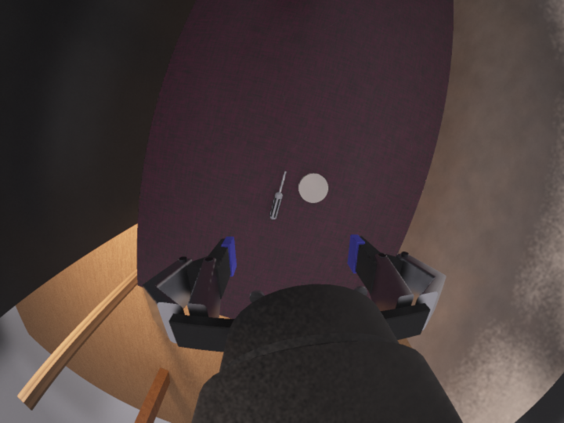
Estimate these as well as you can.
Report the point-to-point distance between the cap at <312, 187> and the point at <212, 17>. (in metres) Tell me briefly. Roughly 0.400 m in a straight line.
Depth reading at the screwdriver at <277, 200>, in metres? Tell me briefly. About 0.404 m.
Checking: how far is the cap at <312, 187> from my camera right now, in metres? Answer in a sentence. It's about 0.399 m away.
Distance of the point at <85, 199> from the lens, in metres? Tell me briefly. Around 0.460 m.
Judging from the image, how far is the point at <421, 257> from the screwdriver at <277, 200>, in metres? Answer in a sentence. The distance is about 0.550 m.
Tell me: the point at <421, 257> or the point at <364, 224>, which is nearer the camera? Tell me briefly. Looks like the point at <364, 224>.
